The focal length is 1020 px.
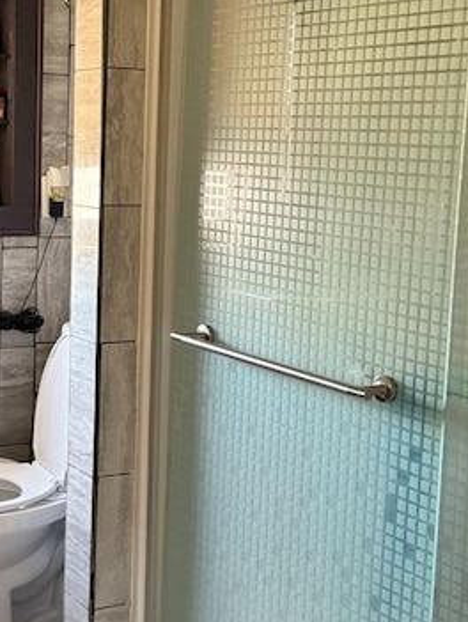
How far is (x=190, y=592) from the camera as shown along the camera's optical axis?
2335mm

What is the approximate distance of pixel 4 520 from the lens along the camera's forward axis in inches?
99.3

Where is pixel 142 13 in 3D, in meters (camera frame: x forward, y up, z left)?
(2.21, 0.66, 0.20)

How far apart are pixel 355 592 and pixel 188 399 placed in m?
0.58

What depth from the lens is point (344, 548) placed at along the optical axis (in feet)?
6.37

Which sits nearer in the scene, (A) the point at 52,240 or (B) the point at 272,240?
(B) the point at 272,240

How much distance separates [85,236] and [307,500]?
30.1 inches

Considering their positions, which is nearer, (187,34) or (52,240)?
(187,34)

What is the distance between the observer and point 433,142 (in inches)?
67.9

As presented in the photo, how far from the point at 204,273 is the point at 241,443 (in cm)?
37

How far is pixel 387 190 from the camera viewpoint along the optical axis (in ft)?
5.94

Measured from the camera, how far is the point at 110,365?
231cm

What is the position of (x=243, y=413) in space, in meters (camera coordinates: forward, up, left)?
(2.15, -0.21, -0.02)

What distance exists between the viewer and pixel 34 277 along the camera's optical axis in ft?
9.76

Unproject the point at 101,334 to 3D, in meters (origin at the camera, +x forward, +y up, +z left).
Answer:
(2.28, -0.05, 0.30)

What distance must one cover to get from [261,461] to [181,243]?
20.3 inches

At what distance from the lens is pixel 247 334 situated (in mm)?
2133

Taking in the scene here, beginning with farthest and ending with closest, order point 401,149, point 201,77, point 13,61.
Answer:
1. point 13,61
2. point 201,77
3. point 401,149

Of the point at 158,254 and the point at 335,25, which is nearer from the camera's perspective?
the point at 335,25

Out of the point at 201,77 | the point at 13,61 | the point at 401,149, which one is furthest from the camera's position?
the point at 13,61

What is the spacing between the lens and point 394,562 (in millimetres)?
1849

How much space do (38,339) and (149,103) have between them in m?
1.03

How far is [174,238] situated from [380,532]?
0.80 metres
